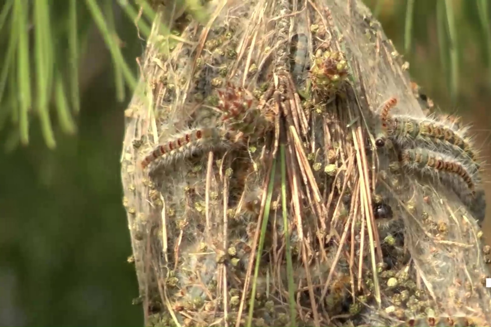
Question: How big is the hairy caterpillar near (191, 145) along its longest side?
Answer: 3.0 cm

